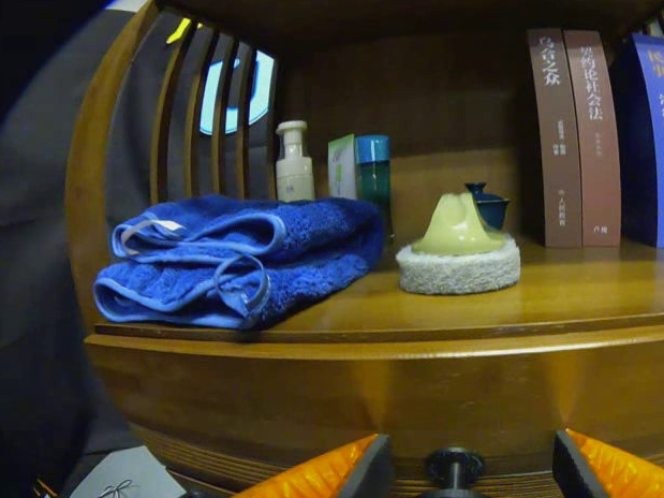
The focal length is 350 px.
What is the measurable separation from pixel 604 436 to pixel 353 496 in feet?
0.335

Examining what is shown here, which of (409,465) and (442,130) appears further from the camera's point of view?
(442,130)

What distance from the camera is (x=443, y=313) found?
0.144 metres

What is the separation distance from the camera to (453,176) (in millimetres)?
451

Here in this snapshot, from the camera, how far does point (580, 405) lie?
3.59 inches

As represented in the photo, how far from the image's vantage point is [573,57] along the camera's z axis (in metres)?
0.228

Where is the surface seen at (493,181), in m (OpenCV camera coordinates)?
(0.209, -0.110, 0.430)

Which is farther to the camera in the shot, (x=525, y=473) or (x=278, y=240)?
(x=278, y=240)

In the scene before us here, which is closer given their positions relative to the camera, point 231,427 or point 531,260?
point 231,427

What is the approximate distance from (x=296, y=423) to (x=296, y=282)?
0.079m

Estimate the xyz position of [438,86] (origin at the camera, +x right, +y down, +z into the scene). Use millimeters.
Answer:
(123, -271, 440)

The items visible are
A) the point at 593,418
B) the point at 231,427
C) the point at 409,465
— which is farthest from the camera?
the point at 231,427

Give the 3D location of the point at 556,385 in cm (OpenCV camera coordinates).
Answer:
(7.5, 5.5, 9.5)

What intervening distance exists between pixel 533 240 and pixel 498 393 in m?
0.267

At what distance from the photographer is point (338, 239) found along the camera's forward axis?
0.806 feet

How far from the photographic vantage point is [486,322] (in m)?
0.125

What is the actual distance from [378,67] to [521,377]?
0.522m

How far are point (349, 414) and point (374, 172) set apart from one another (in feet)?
1.003

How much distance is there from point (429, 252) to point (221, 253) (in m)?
0.115

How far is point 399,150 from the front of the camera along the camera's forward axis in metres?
0.476

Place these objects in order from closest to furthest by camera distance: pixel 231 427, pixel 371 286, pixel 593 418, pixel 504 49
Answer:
pixel 593 418
pixel 231 427
pixel 371 286
pixel 504 49

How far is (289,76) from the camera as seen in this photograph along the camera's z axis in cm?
52.7

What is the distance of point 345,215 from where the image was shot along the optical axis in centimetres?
25.1
